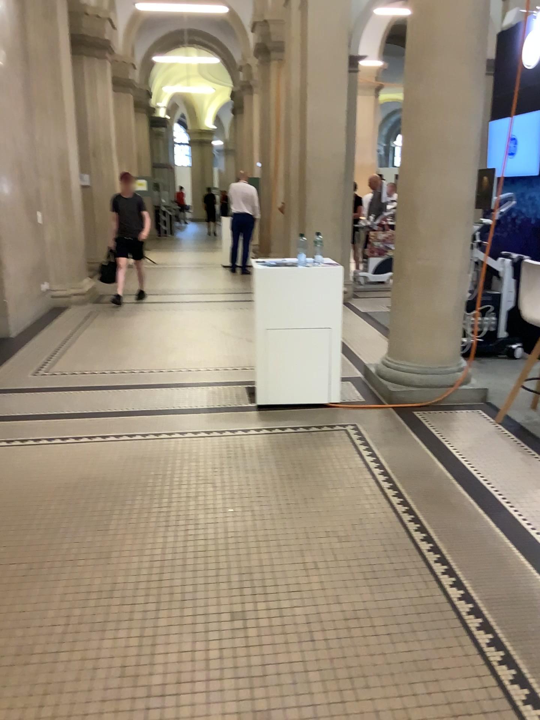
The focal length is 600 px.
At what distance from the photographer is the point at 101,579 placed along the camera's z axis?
2.32m

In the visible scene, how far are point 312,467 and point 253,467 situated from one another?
1.06 feet

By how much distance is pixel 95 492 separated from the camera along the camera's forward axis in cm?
299

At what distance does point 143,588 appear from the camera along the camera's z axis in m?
2.27

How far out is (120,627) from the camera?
2066 mm

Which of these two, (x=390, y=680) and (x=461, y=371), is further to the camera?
(x=461, y=371)

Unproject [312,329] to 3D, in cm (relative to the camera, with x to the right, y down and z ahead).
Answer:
(30, -16, 409)

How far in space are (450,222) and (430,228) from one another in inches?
5.2

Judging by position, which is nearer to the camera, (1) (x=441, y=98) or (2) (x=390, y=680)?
(2) (x=390, y=680)

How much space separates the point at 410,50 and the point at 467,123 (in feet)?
1.92

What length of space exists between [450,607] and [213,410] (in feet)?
7.36

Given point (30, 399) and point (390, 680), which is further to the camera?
point (30, 399)

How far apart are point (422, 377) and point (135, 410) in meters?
2.04

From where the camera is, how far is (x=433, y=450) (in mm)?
3508

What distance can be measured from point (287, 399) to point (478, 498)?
5.20 ft

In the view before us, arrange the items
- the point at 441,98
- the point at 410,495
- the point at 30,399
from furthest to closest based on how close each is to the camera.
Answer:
the point at 30,399
the point at 441,98
the point at 410,495

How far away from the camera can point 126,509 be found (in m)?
2.83

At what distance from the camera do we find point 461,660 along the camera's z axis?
192 centimetres

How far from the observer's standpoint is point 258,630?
2.06m

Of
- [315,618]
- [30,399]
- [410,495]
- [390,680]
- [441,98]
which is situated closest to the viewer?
[390,680]

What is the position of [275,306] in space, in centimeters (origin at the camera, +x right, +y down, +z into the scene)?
(5, -31, 404)

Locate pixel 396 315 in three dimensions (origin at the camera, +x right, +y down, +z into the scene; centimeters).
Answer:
(93, -27, 439)

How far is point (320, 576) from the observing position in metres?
2.34
